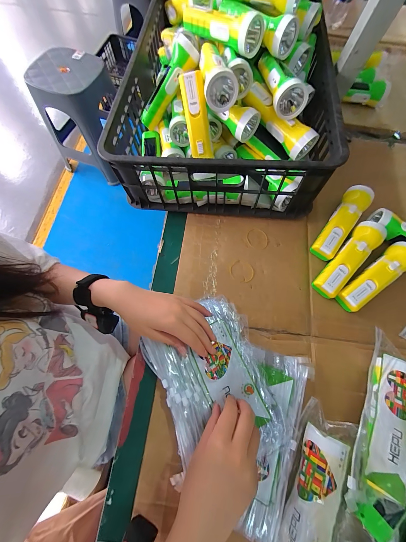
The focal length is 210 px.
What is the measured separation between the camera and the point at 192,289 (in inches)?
15.29

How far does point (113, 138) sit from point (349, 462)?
0.60m

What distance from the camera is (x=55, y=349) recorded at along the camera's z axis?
1.005 feet

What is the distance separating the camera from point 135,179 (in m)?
0.38

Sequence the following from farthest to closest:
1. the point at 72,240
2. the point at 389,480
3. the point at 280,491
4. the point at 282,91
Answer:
the point at 72,240, the point at 282,91, the point at 280,491, the point at 389,480

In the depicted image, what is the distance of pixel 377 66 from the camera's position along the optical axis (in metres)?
0.57

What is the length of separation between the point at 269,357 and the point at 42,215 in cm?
149.4

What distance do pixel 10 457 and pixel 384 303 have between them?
0.59m

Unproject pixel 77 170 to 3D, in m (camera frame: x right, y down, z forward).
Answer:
(-0.836, -0.668, 1.391)

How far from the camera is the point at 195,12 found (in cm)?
40.6

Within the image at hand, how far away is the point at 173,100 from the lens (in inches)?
17.42

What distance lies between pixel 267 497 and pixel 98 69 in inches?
65.26

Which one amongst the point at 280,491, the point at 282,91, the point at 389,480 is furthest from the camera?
the point at 282,91

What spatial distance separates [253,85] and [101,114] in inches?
58.47

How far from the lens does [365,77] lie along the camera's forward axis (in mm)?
581

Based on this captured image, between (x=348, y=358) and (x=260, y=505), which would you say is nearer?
(x=260, y=505)

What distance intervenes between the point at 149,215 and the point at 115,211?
0.25 metres

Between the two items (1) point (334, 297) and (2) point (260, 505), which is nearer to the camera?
(2) point (260, 505)

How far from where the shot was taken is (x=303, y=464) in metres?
0.28

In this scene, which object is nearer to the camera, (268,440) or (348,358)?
(268,440)

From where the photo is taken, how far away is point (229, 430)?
0.25m

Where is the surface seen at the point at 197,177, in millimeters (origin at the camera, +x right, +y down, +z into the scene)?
(-11, -190, 423)

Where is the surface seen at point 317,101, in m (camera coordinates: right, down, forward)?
(0.243, -0.358, 0.440)
